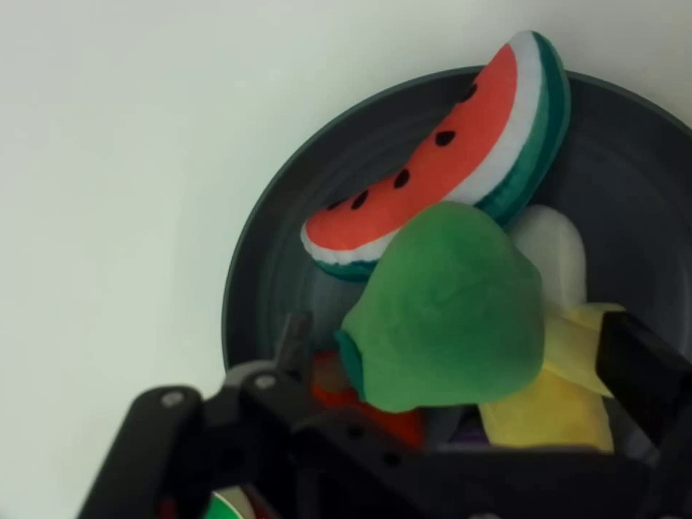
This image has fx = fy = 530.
- depth of the spot at (539, 246): 9 in
- direct distance the plate at (674, 202)–the spot at (11, 458): 16 in
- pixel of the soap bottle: can't see any soap bottle
- green plush toy pixel: (447, 310)
